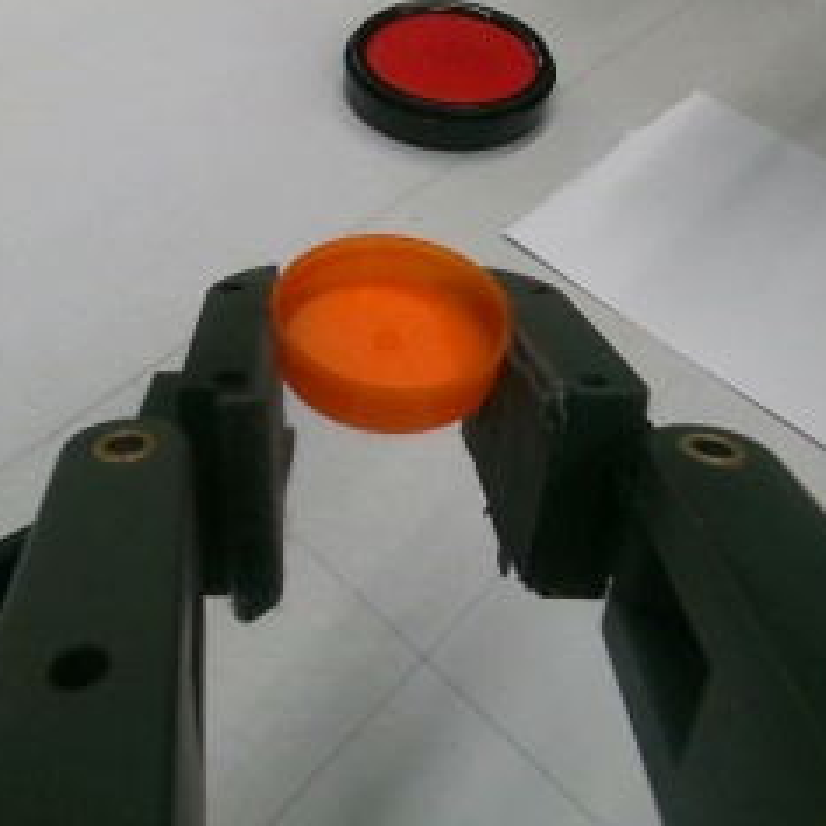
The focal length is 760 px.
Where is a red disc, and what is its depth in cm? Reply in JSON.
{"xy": [446, 57], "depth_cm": 24.8}
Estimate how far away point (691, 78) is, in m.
0.267
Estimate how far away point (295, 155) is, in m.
0.234
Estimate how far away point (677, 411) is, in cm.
18.2
